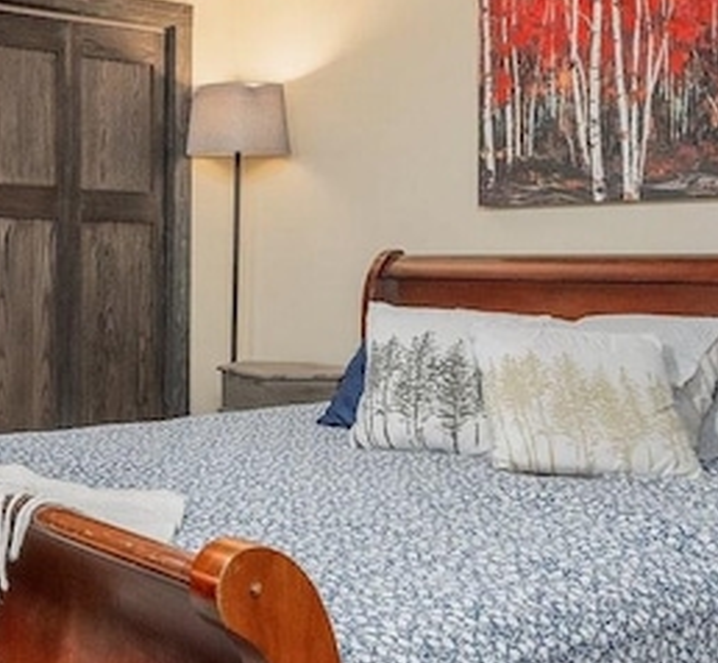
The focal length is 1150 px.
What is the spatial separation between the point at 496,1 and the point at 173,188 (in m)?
1.52

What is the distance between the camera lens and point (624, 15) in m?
3.15

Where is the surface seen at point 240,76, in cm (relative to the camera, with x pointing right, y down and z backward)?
(-48, -102, -455)

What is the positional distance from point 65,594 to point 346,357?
2643mm

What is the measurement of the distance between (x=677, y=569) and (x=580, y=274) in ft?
5.10

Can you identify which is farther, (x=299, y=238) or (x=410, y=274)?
(x=299, y=238)

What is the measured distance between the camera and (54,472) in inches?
89.0

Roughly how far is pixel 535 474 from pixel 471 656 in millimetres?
1008

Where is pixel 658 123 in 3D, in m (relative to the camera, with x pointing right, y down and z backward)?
(0.80, -0.56, -3.09)

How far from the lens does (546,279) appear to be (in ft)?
10.6

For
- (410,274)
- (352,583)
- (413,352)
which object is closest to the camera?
(352,583)

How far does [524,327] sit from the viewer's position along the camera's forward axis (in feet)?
8.48

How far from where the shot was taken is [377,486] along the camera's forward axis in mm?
2203

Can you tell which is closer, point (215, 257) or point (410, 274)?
point (410, 274)

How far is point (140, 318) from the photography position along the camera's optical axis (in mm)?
4349

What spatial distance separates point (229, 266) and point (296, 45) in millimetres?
914

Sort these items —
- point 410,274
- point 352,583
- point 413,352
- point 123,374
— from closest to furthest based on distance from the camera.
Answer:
point 352,583 < point 413,352 < point 410,274 < point 123,374

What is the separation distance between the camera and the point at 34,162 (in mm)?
4009

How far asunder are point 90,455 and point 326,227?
188cm

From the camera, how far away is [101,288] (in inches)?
166

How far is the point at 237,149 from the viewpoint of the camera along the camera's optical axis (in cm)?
411

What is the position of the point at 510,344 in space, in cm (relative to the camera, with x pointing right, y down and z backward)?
(33, 2, -254)
